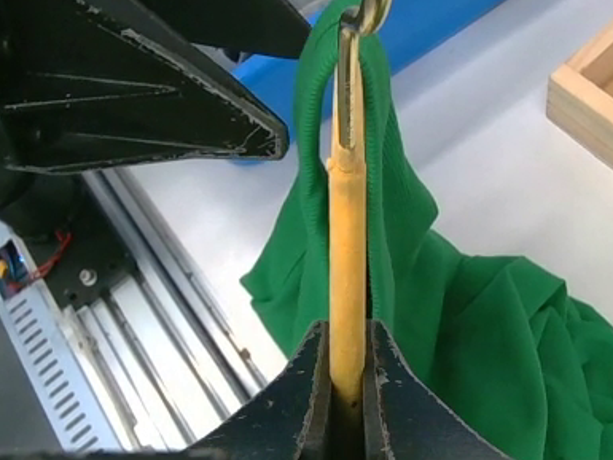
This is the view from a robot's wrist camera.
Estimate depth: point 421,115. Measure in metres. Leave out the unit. 0.500
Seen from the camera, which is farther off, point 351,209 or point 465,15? point 465,15
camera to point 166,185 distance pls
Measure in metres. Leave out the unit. 0.548
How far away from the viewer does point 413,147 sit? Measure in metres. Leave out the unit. 0.491
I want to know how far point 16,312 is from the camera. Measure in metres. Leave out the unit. 0.537
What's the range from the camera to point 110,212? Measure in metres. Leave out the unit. 0.550
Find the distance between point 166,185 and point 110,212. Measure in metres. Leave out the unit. 0.053
